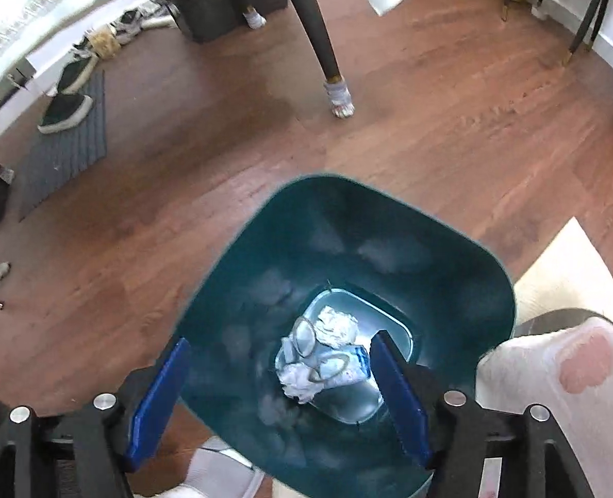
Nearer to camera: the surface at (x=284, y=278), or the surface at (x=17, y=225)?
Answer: The surface at (x=284, y=278)
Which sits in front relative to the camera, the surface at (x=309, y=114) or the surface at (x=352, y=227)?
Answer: The surface at (x=352, y=227)
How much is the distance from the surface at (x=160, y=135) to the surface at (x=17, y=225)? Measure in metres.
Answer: 0.570 m
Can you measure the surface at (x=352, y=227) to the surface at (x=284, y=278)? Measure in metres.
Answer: 0.114 m
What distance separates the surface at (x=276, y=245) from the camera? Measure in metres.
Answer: 0.314 m
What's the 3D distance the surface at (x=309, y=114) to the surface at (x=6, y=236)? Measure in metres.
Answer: 0.996 m
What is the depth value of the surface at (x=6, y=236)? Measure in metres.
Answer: 0.669 m
